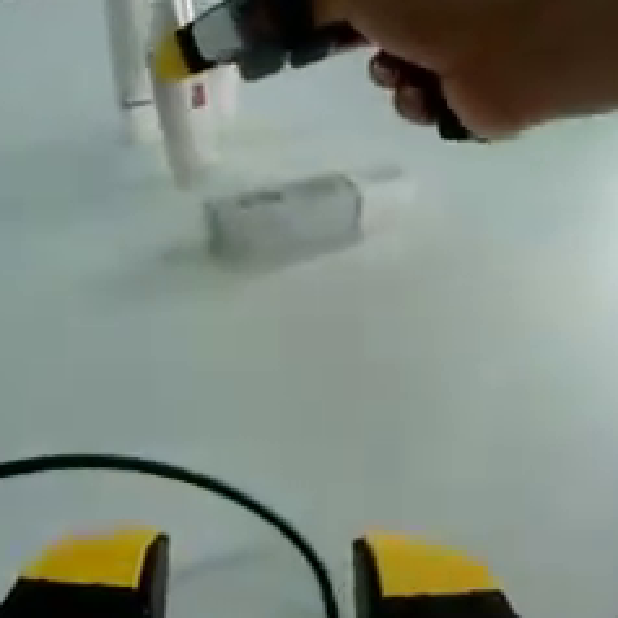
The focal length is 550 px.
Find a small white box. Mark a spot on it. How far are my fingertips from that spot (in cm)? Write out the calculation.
Where the fingertips would meet: at (253, 499), depth: about 12.4 cm
Small white box: at (281, 219), depth: about 28.2 cm
Forward = object depth - fingertip depth = 28.2 - 12.4 = 15.8 cm
Right of the fingertips: about 1.2 cm
Down from the fingertips: about -8.5 cm
Total distance = sqrt(forward^2 + right^2 + down^2) = sqrt(15.8^2 + 1.2^2 + (-8.5)^2) = 18.0 cm
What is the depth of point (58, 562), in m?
0.09
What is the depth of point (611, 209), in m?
0.36
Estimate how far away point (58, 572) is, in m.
0.09
